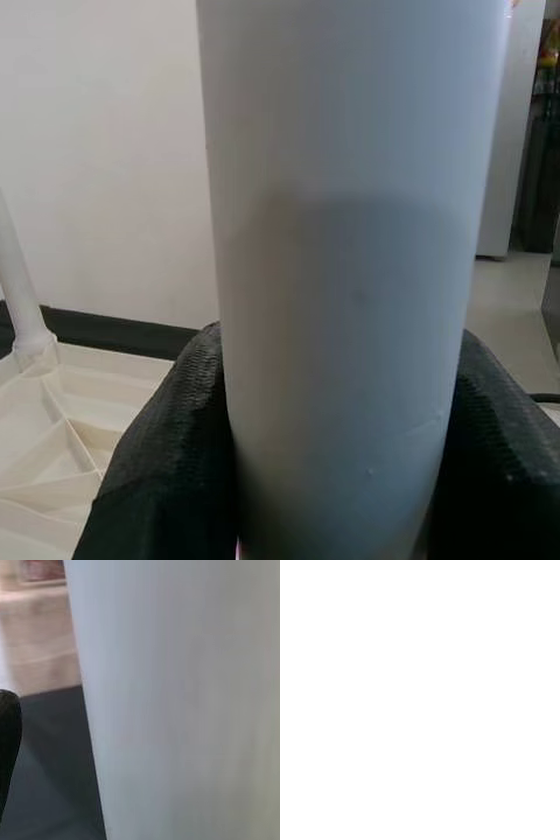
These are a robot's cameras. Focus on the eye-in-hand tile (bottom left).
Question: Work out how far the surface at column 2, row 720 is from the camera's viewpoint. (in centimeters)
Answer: 8.2 centimeters.

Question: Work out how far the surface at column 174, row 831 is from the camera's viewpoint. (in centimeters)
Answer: 6.1 centimeters.

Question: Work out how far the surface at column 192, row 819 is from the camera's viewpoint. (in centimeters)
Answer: 5.9 centimeters.

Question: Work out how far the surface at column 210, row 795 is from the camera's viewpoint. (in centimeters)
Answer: 5.7 centimeters.

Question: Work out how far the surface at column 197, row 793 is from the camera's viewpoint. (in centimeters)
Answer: 5.7 centimeters.

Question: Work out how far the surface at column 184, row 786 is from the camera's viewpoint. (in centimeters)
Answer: 5.7 centimeters.

